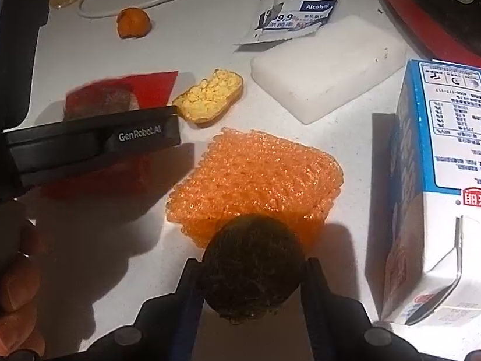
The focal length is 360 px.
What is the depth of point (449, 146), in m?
0.12
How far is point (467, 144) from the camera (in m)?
0.12
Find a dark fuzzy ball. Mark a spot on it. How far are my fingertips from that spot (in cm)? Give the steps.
Where the fingertips would meet: at (253, 278), depth ~ 12.9 cm
Dark fuzzy ball: at (252, 271), depth ~ 10.6 cm
Forward = object depth - fingertip depth = 10.6 - 12.9 = -2.3 cm
Right of the fingertips ~ -0.1 cm
Down from the fingertips ~ -0.9 cm
Distance = sqrt(forward**2 + right**2 + down**2) = sqrt((-2.3)**2 + (-0.1)**2 + (-0.9)**2) = 2.5 cm
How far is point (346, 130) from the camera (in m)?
0.21
